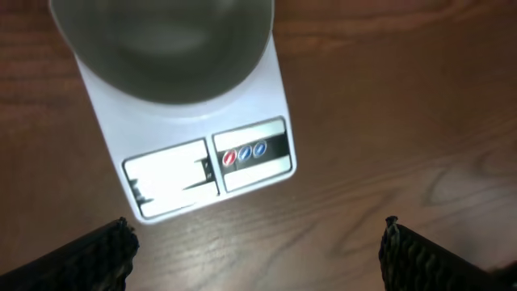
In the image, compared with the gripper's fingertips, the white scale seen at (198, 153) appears higher.
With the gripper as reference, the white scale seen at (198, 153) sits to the left.
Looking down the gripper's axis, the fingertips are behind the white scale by 5.0 inches.
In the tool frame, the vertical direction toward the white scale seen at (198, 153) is down.
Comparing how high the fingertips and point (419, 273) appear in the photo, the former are higher.
